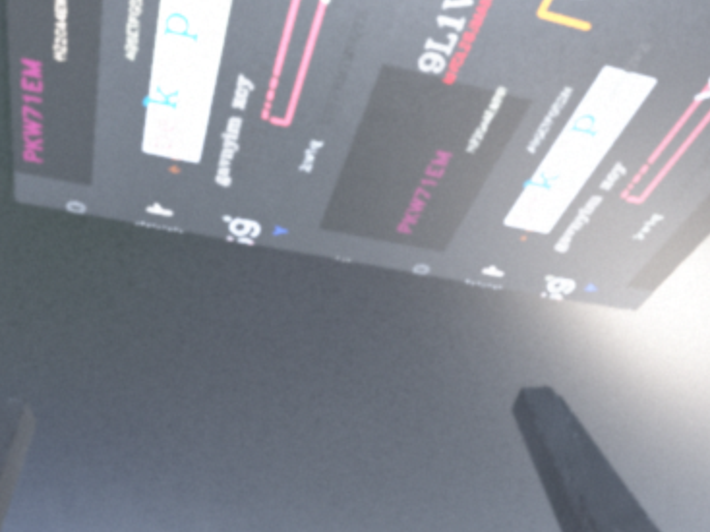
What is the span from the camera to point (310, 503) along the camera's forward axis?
365mm

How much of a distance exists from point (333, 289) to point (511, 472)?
0.642ft

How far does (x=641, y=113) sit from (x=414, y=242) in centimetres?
7.9

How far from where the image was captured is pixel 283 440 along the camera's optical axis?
0.313 m

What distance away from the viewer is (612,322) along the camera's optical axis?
278 millimetres

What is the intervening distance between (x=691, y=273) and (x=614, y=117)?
4.15 inches

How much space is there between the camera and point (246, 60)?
0.522ft

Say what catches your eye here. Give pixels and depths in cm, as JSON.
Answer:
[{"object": "book", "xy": [436, 78], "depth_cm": 17.2}]

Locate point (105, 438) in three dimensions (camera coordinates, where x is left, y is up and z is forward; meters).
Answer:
(0.134, -0.093, 0.293)

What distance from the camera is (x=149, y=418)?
0.286 meters

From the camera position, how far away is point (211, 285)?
0.230 meters

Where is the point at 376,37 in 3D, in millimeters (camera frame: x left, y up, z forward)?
(-5, 63, 161)

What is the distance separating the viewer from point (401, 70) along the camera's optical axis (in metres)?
0.169

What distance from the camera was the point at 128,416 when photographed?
0.928ft
